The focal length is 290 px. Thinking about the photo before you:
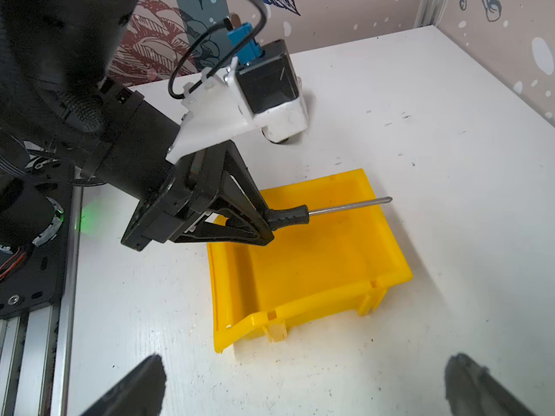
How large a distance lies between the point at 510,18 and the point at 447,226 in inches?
17.00

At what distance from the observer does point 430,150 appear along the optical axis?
413 mm

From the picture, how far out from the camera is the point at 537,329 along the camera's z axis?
0.896ft

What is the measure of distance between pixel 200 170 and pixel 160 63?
500mm

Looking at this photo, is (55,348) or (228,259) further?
(55,348)

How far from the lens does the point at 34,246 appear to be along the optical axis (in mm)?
364

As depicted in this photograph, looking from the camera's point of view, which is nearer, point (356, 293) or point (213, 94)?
point (213, 94)

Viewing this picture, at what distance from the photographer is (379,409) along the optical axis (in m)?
0.254

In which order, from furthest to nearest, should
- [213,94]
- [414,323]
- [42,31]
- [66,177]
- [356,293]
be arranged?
[66,177] → [414,323] → [356,293] → [213,94] → [42,31]

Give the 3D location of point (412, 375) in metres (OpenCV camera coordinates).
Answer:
(0.130, 0.149, 0.265)

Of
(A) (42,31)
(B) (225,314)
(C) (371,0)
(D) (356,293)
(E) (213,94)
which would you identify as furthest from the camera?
(C) (371,0)

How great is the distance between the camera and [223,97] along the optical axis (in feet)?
0.576

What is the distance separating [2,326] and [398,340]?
0.405 meters

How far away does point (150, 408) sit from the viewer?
0.091 metres

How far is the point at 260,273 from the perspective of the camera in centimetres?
33.1

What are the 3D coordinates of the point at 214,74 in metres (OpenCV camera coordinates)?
(-0.037, -0.075, 0.177)

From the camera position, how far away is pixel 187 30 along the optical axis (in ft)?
1.827

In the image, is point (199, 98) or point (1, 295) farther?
point (1, 295)

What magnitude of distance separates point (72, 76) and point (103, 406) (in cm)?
13.4

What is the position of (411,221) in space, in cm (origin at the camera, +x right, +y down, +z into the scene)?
(17.2, 1.5, 35.2)

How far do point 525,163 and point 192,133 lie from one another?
0.464m

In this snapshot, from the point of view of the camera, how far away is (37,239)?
36.0 centimetres

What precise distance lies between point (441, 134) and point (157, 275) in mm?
440
